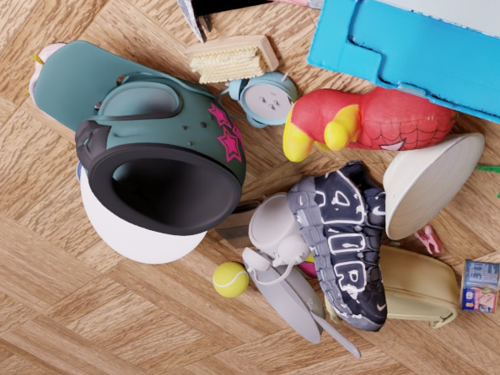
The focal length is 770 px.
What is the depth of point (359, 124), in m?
0.90
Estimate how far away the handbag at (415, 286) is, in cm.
125.9
